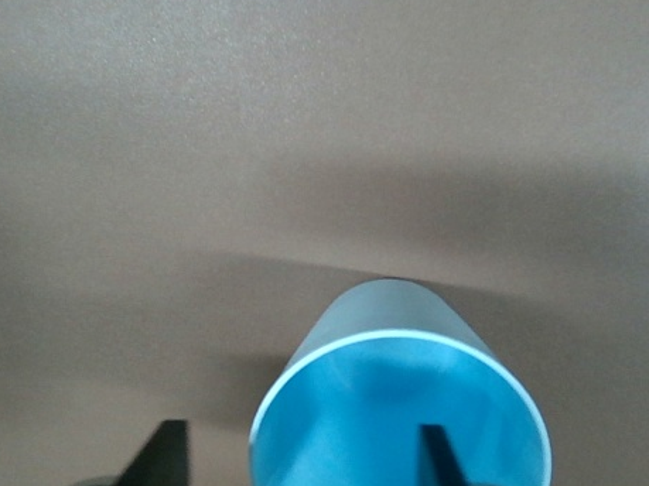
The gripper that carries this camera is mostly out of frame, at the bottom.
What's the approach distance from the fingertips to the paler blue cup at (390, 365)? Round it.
0.06 m
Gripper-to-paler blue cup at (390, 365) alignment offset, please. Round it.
0.03 m right / 0.01 m up
